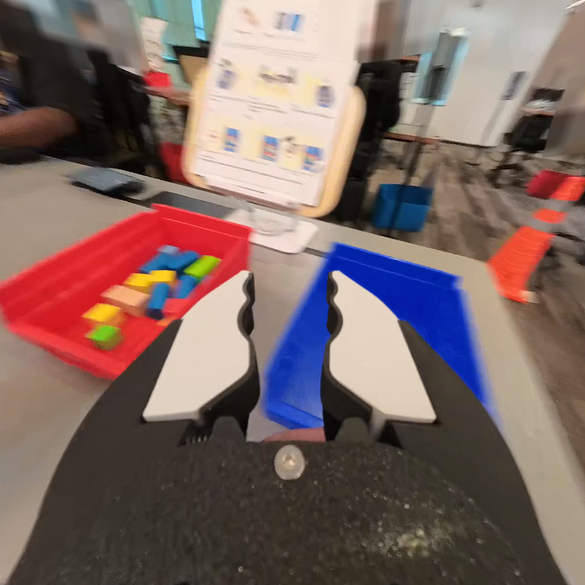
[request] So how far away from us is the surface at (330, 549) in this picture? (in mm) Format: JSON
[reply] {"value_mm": 39}
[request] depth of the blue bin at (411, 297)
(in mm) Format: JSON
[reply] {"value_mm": 438}
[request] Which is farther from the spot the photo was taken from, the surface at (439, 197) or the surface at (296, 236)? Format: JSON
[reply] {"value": "surface at (439, 197)"}
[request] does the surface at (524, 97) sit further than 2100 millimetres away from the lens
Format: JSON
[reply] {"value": true}
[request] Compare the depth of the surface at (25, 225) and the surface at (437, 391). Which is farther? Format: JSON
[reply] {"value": "surface at (25, 225)"}
